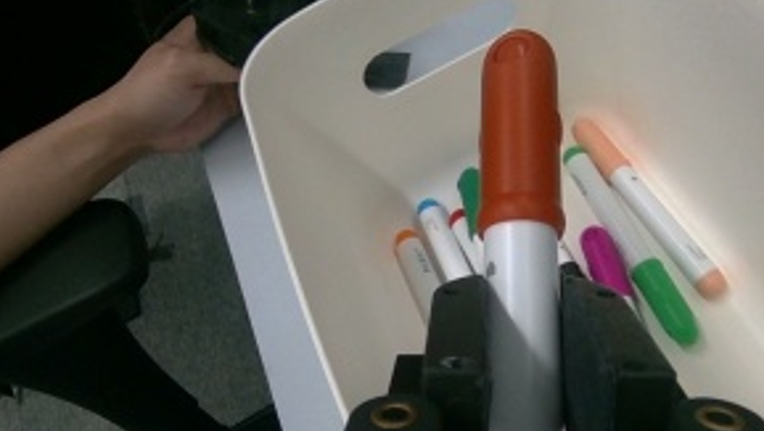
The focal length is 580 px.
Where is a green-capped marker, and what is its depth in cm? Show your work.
Location: (649, 276)
Edge pixels: (641, 262), (690, 341)
Apparent size = sqrt((690 - 641)^2 + (341 - 262)^2) = 93 px
Actual size ≈ 4.6 cm
Distance = focal length * actual size / apparent size = 580 * 4.6 / 93 = 28.7 cm
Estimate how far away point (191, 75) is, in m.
0.356
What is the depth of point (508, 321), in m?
0.096
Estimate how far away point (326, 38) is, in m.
0.257
